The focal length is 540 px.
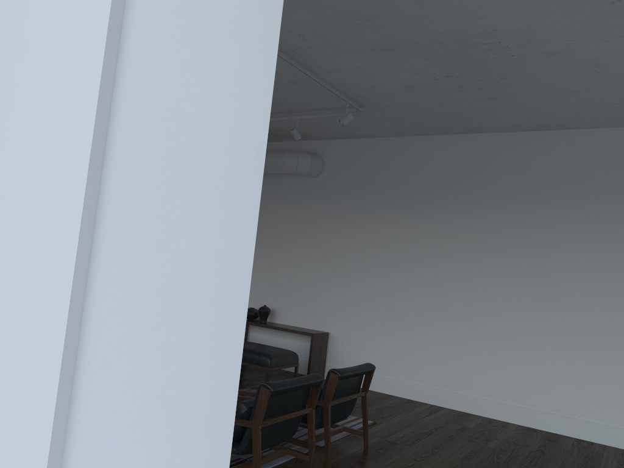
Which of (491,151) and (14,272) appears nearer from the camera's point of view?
(14,272)

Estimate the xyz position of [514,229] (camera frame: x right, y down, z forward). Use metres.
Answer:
(2.27, -0.05, 6.05)

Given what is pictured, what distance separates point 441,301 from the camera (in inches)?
252

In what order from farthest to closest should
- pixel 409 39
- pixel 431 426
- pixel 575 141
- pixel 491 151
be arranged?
pixel 491 151, pixel 575 141, pixel 431 426, pixel 409 39

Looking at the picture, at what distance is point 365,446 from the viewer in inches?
174

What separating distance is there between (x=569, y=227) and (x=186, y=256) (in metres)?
5.72

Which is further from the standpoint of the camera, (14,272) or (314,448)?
(314,448)

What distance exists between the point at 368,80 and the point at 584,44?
6.09ft

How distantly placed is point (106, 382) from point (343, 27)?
3.75 m

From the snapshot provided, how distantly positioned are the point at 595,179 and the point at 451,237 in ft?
5.37

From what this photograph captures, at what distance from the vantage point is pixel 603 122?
5.51m

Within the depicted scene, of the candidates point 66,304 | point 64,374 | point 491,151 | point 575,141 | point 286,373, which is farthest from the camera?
point 286,373

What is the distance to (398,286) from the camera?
6704 mm

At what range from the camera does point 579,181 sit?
227 inches

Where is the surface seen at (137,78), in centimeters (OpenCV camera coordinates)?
(-24, -22, 76)

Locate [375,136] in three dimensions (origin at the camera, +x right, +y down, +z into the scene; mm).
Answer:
(829, -1273, 7033)

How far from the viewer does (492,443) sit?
16.4 feet

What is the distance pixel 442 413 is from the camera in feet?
19.4

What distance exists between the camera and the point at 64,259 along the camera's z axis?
4.28 feet

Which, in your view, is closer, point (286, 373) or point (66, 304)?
point (66, 304)

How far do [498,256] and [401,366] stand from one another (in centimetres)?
175

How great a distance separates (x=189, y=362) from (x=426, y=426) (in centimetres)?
495

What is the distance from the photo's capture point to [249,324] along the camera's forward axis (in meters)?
7.32
